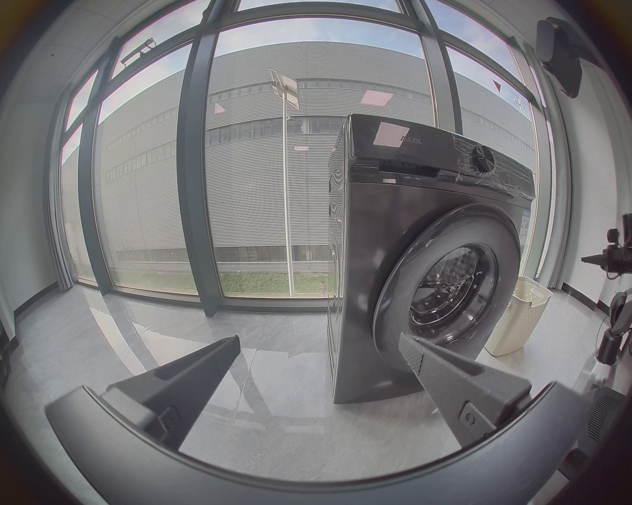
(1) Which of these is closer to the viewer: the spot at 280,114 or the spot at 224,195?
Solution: spot at 280,114
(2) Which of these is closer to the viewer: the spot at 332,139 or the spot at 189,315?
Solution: spot at 332,139
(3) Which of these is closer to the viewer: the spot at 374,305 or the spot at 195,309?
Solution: spot at 374,305
